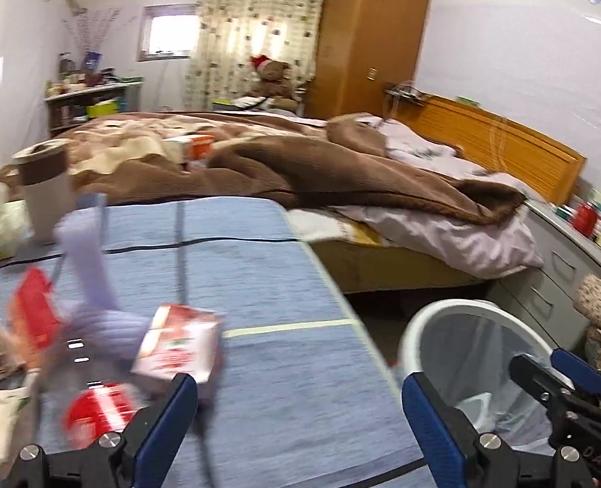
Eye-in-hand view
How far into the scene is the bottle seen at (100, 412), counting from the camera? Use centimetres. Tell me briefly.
11.9 cm, roughly.
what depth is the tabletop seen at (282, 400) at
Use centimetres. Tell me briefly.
It's roughly 20.7 cm from the lens.
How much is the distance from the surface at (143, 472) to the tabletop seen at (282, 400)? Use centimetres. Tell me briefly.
Approximately 16.3 cm.
